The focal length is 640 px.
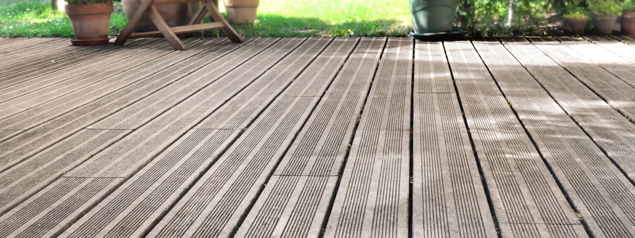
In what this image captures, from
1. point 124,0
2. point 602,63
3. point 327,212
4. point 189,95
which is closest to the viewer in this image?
point 327,212

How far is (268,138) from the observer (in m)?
2.51

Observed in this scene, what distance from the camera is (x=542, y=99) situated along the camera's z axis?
314cm

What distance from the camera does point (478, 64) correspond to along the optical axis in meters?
4.22

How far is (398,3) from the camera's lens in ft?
25.6

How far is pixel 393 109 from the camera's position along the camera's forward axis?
9.69 feet

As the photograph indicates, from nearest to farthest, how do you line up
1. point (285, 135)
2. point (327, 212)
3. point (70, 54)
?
1. point (327, 212)
2. point (285, 135)
3. point (70, 54)

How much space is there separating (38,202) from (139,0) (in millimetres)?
4410

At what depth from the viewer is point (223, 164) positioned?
219 centimetres

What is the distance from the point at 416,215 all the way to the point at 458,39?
13.6 feet

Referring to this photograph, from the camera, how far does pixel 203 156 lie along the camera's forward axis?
2.28 m

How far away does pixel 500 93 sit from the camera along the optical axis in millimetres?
3298

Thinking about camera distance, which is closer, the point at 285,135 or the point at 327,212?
the point at 327,212

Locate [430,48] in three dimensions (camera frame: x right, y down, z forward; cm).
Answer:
(89, -55, 502)

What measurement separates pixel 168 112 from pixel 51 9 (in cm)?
631

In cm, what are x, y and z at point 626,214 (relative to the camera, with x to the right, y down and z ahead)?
(82, 25, 169)

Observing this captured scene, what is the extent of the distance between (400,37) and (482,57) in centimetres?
136

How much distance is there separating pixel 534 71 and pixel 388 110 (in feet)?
4.76

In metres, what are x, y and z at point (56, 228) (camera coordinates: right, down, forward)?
(-0.68, 0.28, 1.68)

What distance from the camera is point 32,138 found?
2.57 meters

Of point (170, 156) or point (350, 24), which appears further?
point (350, 24)

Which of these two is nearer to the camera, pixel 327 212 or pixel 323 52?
pixel 327 212

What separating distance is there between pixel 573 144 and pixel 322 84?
61.7 inches
